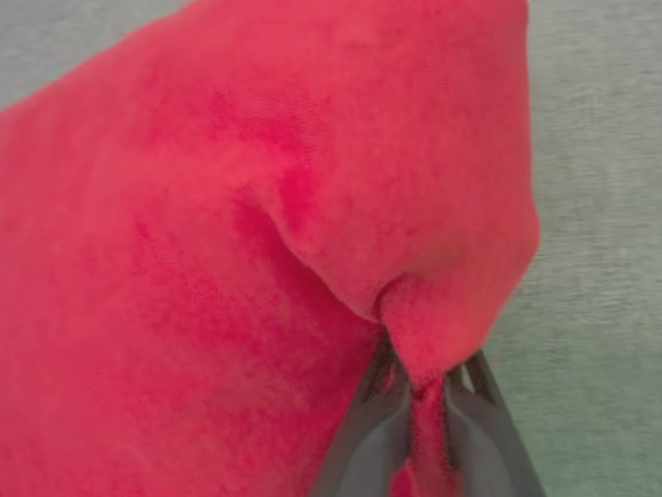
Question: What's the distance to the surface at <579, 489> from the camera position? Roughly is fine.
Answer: 12 centimeters.

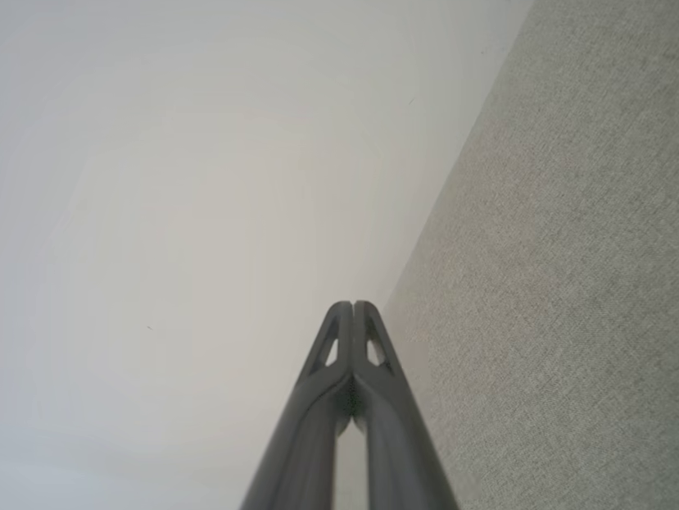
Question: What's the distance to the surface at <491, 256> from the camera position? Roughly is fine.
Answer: 26 centimeters.

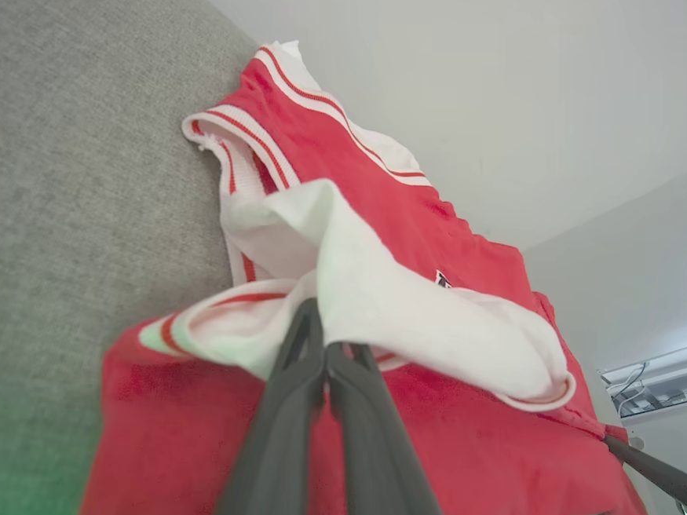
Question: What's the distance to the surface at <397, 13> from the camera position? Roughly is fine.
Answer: 42 centimeters.

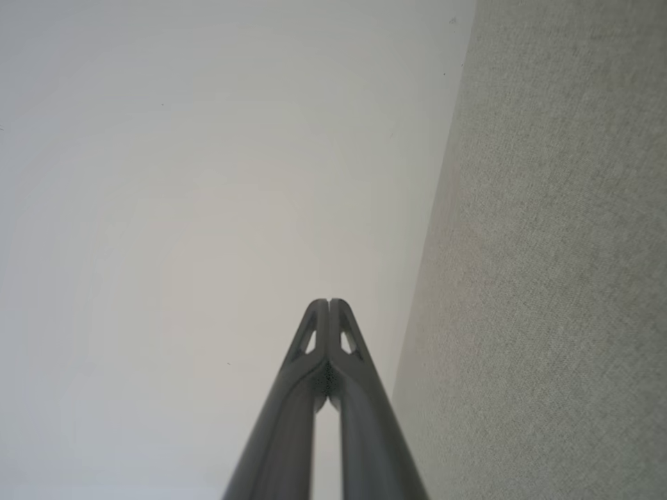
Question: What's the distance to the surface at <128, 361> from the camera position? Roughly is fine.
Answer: 64 centimeters.

